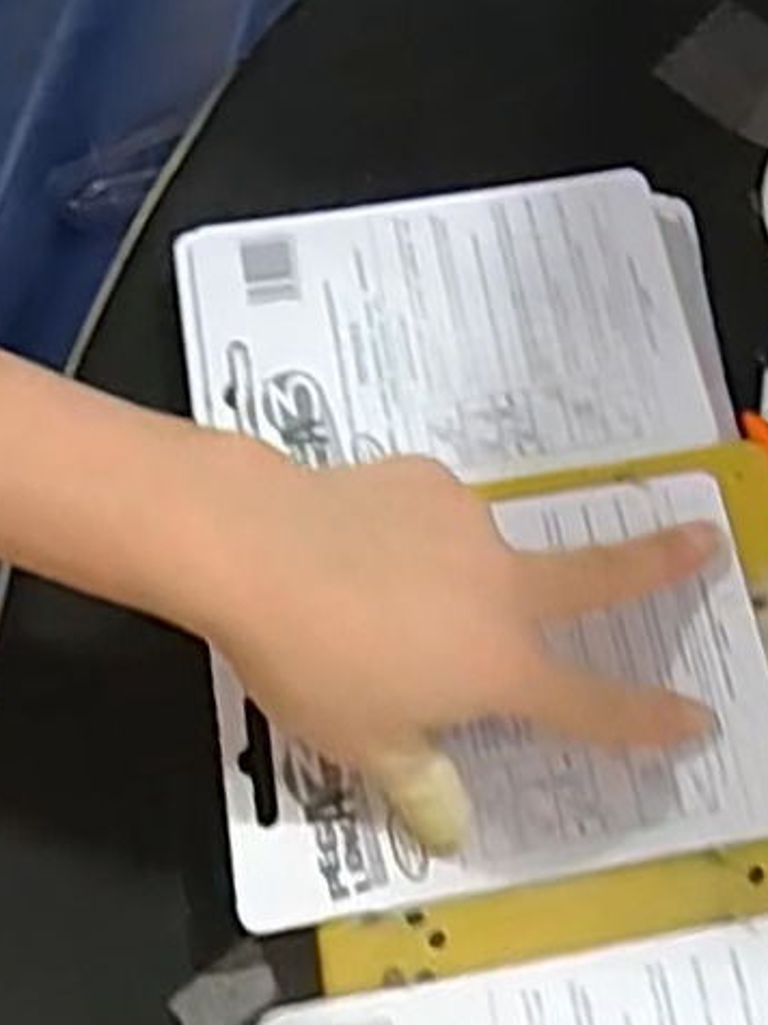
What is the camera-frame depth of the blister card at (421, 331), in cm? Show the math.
Edges: (185, 382), (712, 310)
True span parallel to the image plane ≈ 18.2 cm
Span in pixels = √((712 - 185)² + (382 - 310)²) = 532 px
Focal length ≈ 1380 px
Depth = focal length · true span / span in pixels = 1380 · 18.2 / 532 = 47.2 cm
